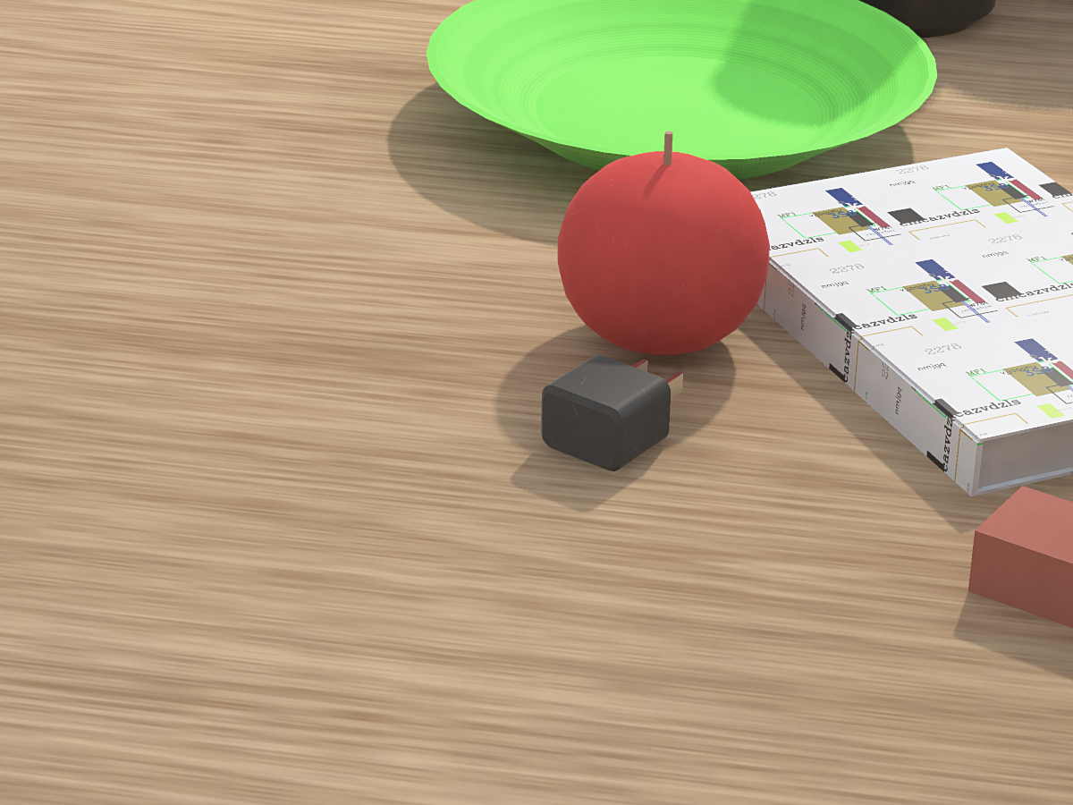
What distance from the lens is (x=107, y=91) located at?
41.63 inches

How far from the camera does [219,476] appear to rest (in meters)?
0.81

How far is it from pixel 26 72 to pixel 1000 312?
398mm

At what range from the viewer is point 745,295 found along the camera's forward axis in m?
0.86

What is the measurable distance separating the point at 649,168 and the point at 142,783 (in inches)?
10.63

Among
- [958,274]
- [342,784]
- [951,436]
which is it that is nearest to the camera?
[342,784]

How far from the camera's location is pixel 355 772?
2.273ft

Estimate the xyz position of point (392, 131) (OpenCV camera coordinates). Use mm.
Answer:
(-51, -97, 1031)

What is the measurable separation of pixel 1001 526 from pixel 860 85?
322 mm

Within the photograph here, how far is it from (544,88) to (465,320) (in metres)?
0.18

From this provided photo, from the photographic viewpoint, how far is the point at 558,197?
984 millimetres

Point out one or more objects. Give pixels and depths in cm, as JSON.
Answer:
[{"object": "book", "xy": [939, 306], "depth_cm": 87.6}]

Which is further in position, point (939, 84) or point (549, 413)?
point (939, 84)

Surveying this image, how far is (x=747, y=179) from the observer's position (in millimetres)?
1001

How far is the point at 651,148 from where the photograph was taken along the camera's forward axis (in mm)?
1013

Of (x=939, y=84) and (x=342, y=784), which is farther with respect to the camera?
(x=939, y=84)

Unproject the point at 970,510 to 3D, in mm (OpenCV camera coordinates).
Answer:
(122, 30, 807)

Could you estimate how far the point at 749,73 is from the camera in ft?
3.53
